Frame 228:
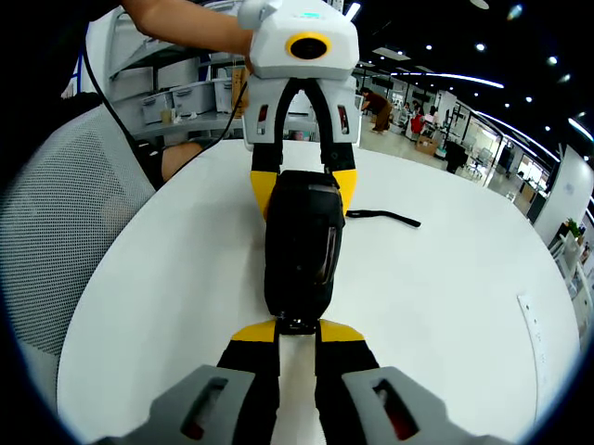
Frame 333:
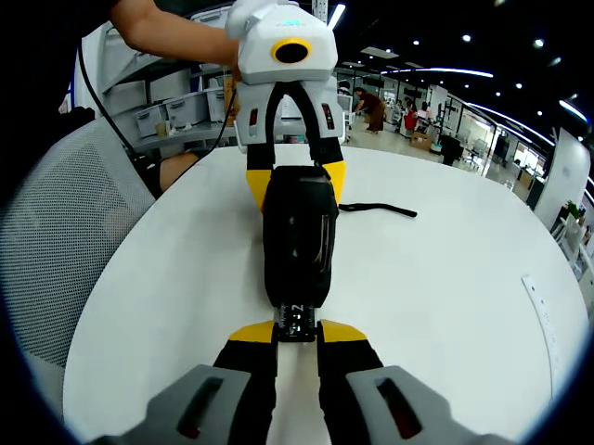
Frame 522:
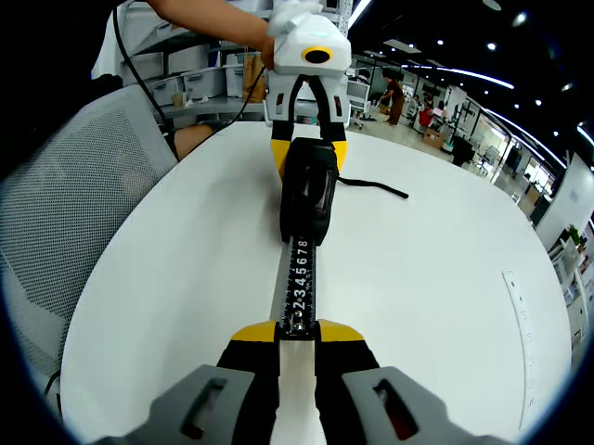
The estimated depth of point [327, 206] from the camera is 15.8 centimetres.
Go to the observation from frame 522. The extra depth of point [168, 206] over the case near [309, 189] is 5.3 centimetres.
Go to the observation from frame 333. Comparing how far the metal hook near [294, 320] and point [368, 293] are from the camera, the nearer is the metal hook near [294, 320].
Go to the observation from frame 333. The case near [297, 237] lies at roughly 10.5 centimetres from the camera.
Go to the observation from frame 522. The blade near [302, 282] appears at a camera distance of 14.1 centimetres.
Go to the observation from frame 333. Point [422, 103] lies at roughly 384.2 centimetres from the camera.
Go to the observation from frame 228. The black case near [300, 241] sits 9.9 centimetres from the camera.
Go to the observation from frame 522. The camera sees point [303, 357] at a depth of 11.5 centimetres.
